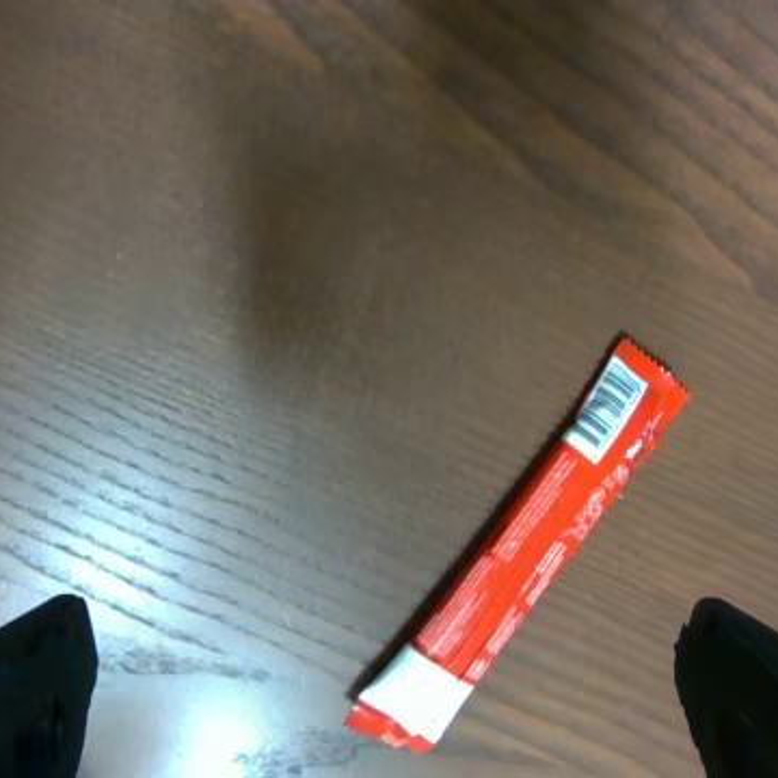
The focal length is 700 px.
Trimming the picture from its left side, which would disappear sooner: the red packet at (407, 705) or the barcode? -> the red packet
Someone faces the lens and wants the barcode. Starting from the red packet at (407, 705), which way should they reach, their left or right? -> left
